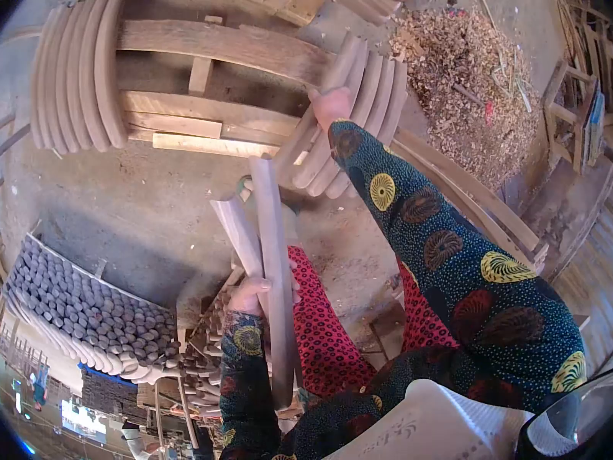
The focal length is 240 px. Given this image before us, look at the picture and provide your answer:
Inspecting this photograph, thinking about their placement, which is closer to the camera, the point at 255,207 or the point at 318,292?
the point at 255,207

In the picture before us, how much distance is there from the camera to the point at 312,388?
43.5cm

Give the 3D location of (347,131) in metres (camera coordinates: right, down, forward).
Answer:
(0.066, -0.158, 0.351)

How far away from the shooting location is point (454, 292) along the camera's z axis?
17.0cm

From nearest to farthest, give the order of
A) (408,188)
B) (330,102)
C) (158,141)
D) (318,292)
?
(408,188) → (330,102) → (158,141) → (318,292)

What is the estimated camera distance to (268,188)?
31.0 cm

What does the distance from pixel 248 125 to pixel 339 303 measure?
118.8 cm

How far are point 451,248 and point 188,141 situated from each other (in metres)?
0.575

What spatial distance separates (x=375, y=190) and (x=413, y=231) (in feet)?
0.278

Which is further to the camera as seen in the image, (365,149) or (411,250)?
(365,149)

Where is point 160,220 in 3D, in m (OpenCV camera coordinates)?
(-0.544, -0.031, 0.759)

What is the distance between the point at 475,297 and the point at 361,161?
23.2 cm

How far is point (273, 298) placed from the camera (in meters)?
0.333

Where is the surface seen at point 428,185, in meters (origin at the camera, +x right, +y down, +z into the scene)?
(0.147, -0.052, 0.253)

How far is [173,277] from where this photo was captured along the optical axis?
3.175 feet

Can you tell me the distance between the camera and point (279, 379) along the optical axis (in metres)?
0.327

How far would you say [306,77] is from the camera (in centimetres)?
48.8

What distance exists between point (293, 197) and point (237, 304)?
0.526 m

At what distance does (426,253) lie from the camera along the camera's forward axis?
0.686ft

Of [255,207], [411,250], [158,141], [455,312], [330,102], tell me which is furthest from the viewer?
[158,141]

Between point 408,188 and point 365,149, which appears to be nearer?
point 408,188

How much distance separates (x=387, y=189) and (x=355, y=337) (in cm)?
202.1

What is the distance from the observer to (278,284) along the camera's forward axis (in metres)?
0.331
